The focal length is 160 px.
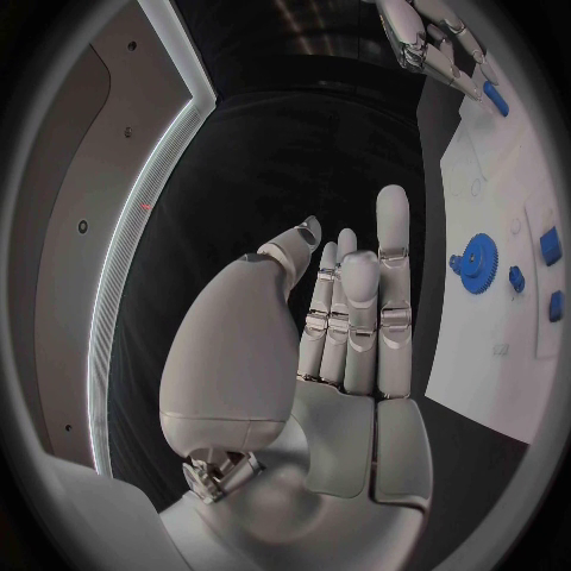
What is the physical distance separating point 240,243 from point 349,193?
42.7 cm

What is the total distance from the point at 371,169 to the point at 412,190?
0.679ft

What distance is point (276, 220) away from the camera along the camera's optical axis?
0.554 meters

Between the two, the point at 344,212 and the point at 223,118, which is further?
the point at 223,118

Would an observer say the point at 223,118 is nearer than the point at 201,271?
No

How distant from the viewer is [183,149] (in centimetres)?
87.9

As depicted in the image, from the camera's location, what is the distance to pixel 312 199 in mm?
538

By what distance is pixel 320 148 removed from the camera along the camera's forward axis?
0.571 metres

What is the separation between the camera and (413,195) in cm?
51.7

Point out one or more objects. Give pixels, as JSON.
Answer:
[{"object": "gear", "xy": [479, 261]}]

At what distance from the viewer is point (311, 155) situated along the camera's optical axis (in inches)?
22.62

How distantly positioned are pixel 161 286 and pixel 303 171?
2.559 feet

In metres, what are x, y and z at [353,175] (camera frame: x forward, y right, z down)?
(0.517, 0.244, -0.330)

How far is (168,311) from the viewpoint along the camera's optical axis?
0.618 metres

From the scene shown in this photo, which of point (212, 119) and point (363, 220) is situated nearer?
point (363, 220)

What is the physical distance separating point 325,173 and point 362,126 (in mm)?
307

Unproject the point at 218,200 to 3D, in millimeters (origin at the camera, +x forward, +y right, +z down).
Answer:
(652, -313, -311)

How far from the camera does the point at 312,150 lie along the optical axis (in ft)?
1.895
